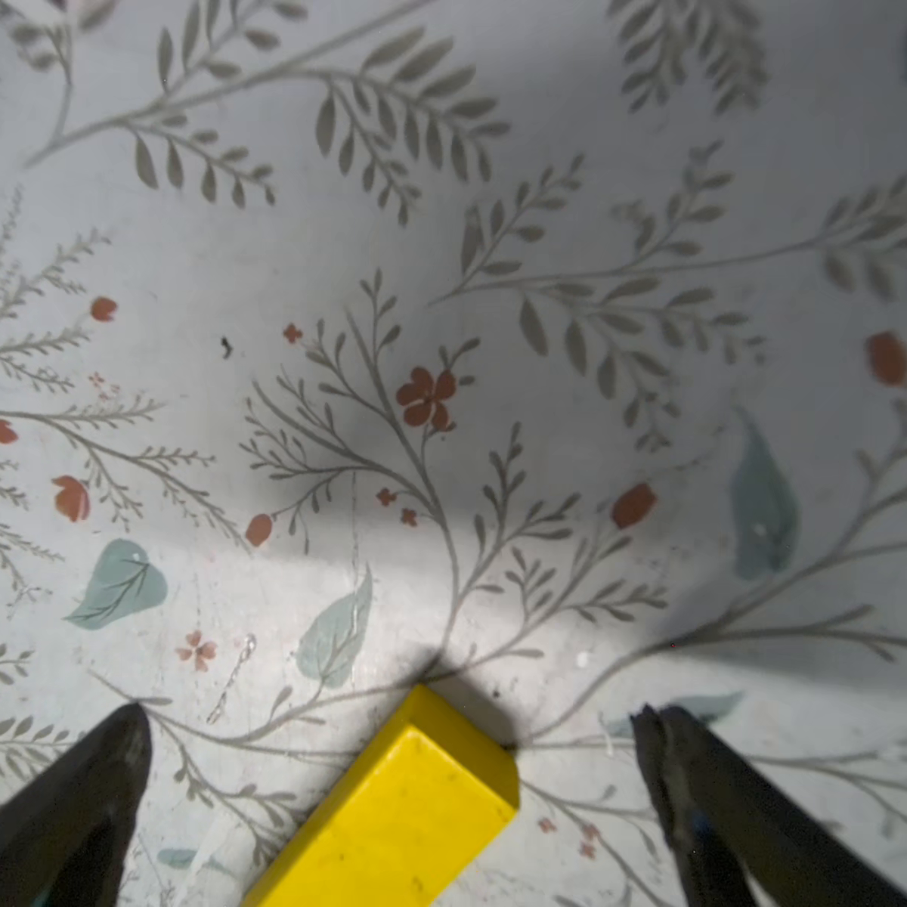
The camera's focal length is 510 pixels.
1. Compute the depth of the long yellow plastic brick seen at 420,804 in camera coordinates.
Approx. 110mm.
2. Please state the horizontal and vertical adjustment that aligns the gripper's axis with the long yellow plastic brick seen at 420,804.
Right: 2mm, down: 26mm.
